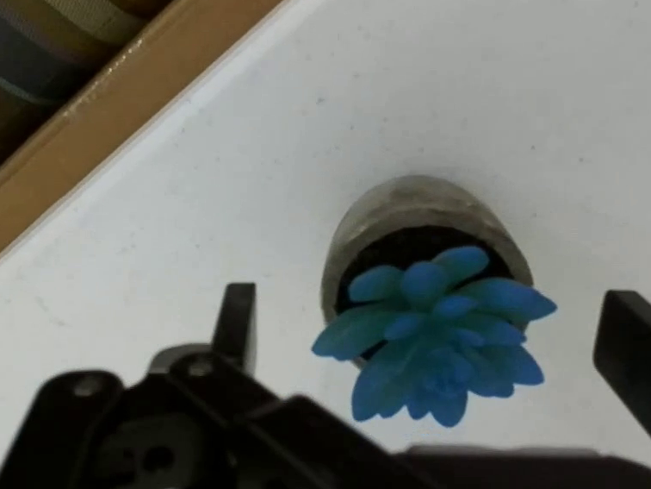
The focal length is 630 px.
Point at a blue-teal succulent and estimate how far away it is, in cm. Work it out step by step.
Position in the image: (448, 318)
Edge pixels: (361, 372), (533, 288)
Apparent size = √((533 − 361)² + (372 − 288)²) = 191 px
Physical size ≈ 4.9 cm
Distance from the camera = focal length × physical size / apparent size = 630 × 4.9 / 191 = 16.2 cm
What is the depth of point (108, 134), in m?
0.261
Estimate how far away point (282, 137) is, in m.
0.223
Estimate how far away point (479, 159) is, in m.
0.221
